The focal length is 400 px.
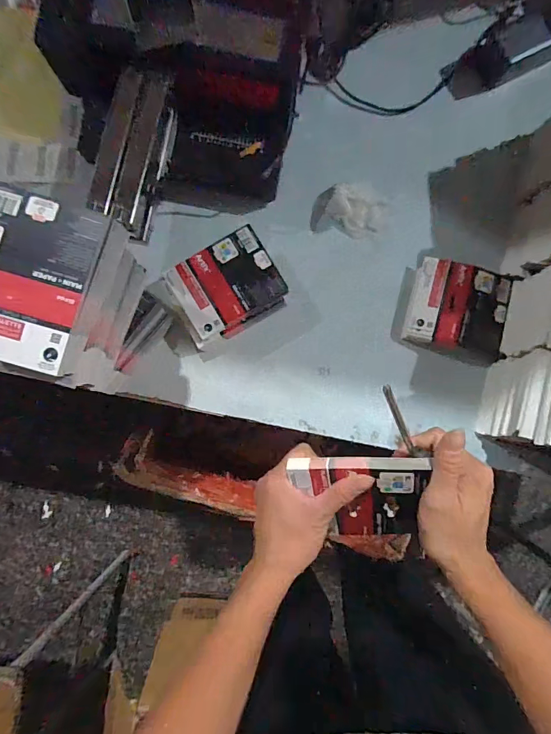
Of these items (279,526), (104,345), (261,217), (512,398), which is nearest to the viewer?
(279,526)

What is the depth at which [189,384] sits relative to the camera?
1.775 ft

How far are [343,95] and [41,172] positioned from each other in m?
0.429

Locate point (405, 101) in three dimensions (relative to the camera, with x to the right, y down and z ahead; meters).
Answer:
(0.203, -0.414, 0.624)

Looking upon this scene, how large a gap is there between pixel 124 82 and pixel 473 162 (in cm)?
45.7

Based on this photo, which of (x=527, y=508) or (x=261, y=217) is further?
(x=527, y=508)

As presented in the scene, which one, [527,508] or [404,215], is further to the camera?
[527,508]

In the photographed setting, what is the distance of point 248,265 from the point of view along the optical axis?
0.509 metres

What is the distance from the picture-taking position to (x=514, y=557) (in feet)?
3.754

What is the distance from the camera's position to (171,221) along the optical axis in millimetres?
513

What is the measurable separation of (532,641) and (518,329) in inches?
14.38

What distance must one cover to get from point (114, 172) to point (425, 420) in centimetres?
49.2

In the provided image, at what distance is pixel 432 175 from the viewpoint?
562 mm

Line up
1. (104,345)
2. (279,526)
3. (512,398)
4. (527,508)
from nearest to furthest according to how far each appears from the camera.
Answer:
(279,526) → (104,345) → (512,398) → (527,508)

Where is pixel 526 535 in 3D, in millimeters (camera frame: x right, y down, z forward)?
(723, 487, 1155)

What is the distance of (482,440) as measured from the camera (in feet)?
1.816

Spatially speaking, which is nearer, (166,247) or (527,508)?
(166,247)

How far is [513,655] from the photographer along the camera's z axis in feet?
0.904

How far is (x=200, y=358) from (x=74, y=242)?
261 mm

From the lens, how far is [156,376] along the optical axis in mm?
610

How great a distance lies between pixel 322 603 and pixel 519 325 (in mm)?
414

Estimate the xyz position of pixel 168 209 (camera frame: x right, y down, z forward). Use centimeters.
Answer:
(-13.4, -19.8, 50.4)

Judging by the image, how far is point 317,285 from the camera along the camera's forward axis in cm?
54.9
